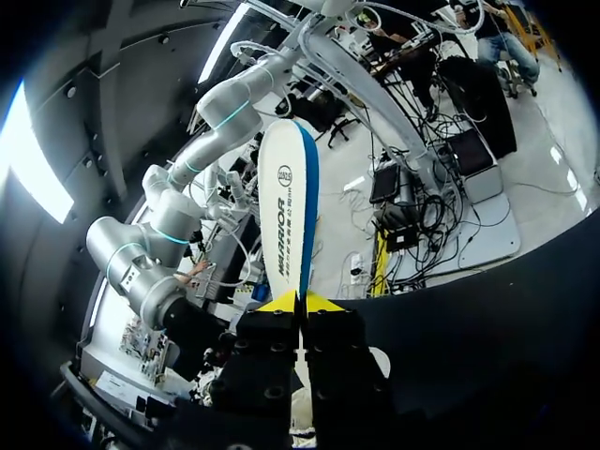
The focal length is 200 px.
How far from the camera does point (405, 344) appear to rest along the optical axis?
22.2cm

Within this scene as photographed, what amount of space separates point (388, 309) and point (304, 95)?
4.152 meters

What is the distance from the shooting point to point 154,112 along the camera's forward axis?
9.178 feet

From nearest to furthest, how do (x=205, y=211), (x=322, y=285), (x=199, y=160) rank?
(x=199, y=160) < (x=205, y=211) < (x=322, y=285)

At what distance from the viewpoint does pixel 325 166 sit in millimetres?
2865

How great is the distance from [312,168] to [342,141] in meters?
3.130

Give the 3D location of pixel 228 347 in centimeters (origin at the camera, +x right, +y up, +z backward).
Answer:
(-9.7, -16.7, -21.0)

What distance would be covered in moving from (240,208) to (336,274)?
1132 mm

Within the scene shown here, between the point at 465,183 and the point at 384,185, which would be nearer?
the point at 465,183

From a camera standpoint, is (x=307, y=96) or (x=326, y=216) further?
(x=307, y=96)

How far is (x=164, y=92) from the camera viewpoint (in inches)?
105.54

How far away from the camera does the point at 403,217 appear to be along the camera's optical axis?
1030 millimetres

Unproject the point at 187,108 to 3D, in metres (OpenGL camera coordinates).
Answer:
(-2.903, 2.846, -3.804)

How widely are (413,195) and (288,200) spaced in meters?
1.121

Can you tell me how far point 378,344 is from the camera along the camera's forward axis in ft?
0.844

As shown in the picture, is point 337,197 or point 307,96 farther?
point 307,96

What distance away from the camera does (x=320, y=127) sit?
2.766m

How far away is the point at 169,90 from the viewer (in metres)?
2.769

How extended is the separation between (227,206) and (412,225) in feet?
5.806

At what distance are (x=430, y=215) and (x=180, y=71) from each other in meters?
4.768

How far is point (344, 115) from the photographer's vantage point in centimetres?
328.4

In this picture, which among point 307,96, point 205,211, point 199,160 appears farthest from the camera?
point 307,96

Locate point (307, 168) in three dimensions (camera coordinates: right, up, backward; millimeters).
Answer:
(2, 25, -93)
